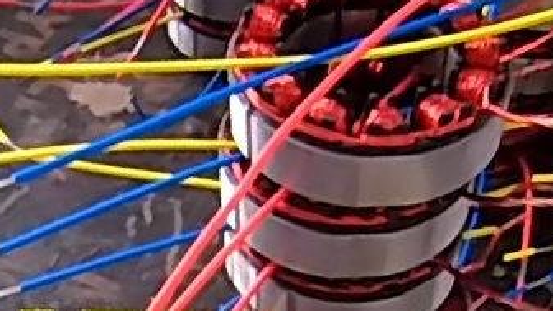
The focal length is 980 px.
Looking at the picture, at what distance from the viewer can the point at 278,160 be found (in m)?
0.306

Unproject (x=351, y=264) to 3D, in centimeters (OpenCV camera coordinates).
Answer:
(2.4, 3.5, 31.3)

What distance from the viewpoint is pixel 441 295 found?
357 mm

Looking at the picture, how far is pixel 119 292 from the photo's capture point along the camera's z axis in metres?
0.466

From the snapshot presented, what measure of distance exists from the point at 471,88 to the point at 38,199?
283mm

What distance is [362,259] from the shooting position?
311mm

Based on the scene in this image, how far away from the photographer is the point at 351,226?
0.304 meters

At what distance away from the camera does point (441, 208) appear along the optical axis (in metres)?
0.309

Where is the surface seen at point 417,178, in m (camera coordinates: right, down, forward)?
(0.042, 0.007, 0.294)

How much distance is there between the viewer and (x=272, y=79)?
0.290m

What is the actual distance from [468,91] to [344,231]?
0.057 meters

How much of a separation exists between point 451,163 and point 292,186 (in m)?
0.050

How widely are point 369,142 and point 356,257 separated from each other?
0.048m

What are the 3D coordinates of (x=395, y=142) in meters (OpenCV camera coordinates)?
(0.034, -0.004, 0.279)

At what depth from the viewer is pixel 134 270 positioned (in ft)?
1.563

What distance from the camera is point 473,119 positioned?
0.283 meters
